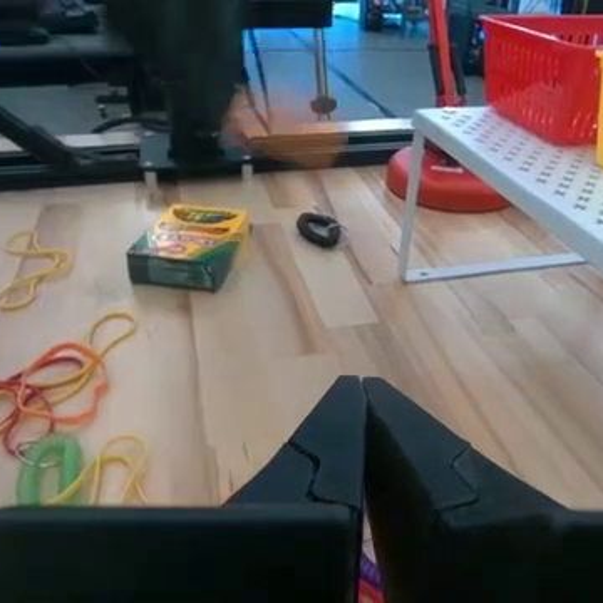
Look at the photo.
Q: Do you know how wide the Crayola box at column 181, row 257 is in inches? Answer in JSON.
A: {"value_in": 3.2}
